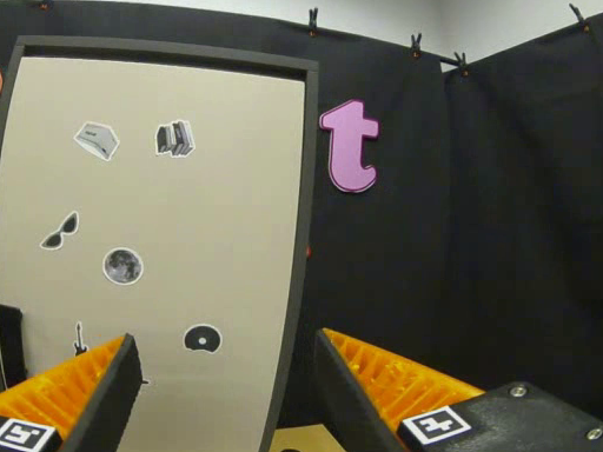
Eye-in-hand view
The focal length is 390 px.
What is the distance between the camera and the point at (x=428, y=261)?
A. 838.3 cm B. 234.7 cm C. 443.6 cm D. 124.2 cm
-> D
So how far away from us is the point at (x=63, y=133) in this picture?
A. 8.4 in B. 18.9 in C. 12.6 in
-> C
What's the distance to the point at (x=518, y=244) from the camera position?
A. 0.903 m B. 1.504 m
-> A
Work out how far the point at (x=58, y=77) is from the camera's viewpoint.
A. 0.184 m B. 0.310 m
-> B
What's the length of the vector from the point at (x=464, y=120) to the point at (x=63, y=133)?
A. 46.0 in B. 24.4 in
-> A
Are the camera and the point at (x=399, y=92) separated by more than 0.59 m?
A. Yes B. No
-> A
